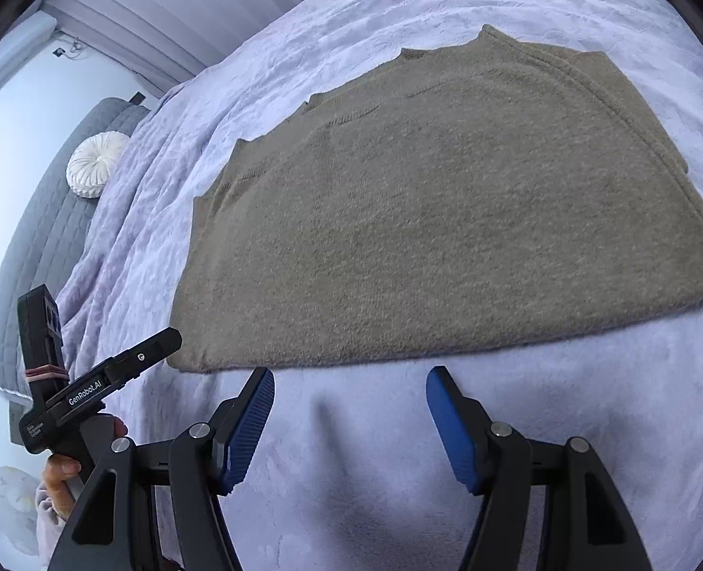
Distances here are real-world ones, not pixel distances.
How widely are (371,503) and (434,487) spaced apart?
0.031m

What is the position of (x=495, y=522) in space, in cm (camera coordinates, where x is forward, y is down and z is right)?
(3.9, 4.8, 3.0)

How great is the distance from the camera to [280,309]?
0.606 ft

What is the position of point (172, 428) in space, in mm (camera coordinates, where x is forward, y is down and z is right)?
(220, 139, -177)

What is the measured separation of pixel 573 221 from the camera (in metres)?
0.110

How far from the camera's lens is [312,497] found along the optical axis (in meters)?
0.119

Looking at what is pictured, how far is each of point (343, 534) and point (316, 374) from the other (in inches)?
3.46

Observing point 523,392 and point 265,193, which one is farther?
point 265,193

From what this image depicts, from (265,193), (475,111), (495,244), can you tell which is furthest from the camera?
(265,193)

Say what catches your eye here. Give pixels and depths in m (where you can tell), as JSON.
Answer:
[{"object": "sweater", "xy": [451, 202], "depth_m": 0.152}, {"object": "round white cushion", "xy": [95, 164]}, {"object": "grey quilted headboard", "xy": [35, 259]}]

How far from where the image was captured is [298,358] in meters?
0.159

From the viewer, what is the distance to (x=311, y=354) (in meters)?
0.155

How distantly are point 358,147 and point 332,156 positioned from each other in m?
0.025

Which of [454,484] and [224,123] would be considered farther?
[224,123]

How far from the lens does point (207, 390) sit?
0.674ft

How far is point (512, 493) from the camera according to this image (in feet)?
0.149

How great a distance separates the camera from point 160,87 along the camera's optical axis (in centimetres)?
145.3

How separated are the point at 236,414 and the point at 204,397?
0.161 m
